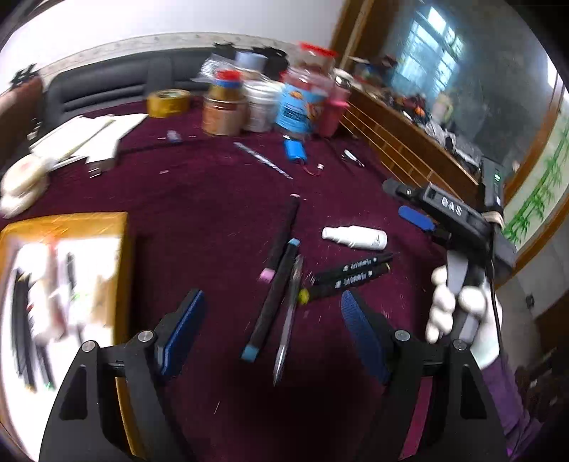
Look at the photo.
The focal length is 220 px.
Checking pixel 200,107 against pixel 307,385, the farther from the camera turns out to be pixel 200,107.
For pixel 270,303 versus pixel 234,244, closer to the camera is pixel 270,303.
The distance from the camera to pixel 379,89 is 102 centimeters.
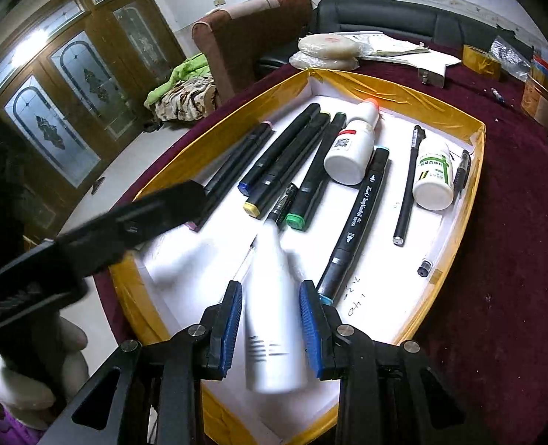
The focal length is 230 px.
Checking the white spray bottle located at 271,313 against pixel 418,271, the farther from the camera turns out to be pixel 418,271.
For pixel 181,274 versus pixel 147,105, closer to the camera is pixel 181,274.
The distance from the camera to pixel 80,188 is 201 centimeters.
